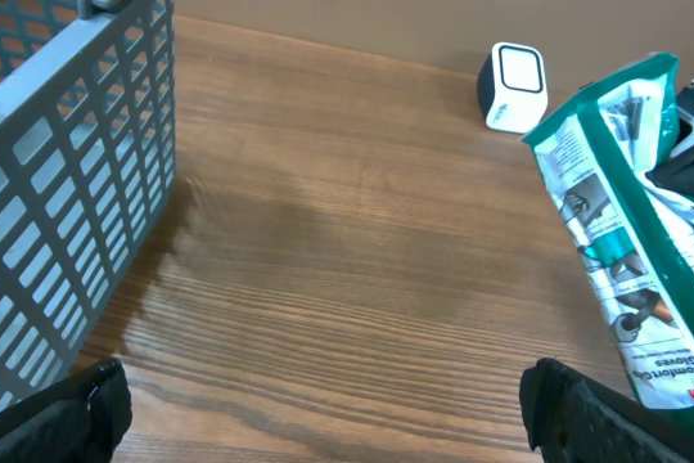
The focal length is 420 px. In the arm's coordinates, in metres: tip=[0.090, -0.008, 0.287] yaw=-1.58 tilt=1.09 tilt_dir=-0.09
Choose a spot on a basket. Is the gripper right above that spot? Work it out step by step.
Basket: pixel (49, 135)
Going straight down, the gripper lands: below the picture
Offset right in the picture ~ -0.142 m
Offset up in the picture ~ 0.145 m
Picture right, in the arm's axes = (cos(yaw), sin(yaw)) = (cos(-1.58), sin(-1.58)) = (-0.009, -1.000)
Picture up, in the arm's axes = (-sin(yaw), cos(yaw)) = (1.000, -0.009)
Move = offset right * picture right + offset up * picture up = -0.142 * (-0.009, -1.000) + 0.145 * (1.000, -0.009) = (0.146, 0.141) m
New position = tip + move = (0.090, -0.008) + (0.146, 0.141) = (0.236, 0.133) m
Distance to move = sqrt(0.146**2 + 0.141**2) = 0.203 m
Lined up (within 0.02 m)? 0.203 >= 0.02, so no
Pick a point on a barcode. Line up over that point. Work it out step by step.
Barcode: pixel (626, 111)
Going straight down, the gripper lands: below the picture
Offset right in the picture ~ 0.232 m
Offset up in the picture ~ 0.224 m
Picture right, in the arm's axes = (cos(yaw), sin(yaw)) = (cos(-1.58), sin(-1.58)) = (-0.009, -1.000)
Picture up, in the arm's axes = (-sin(yaw), cos(yaw)) = (1.000, -0.009)
Move = offset right * picture right + offset up * picture up = 0.232 * (-0.009, -1.000) + 0.224 * (1.000, -0.009) = (0.222, -0.234) m
New position = tip + move = (0.090, -0.008) + (0.222, -0.234) = (0.312, -0.242) m
Distance to move = sqrt(0.222**2 + (-0.234)**2) = 0.323 m
Lined up before moving (within 0.02 m)? 0.323 >= 0.02, so no
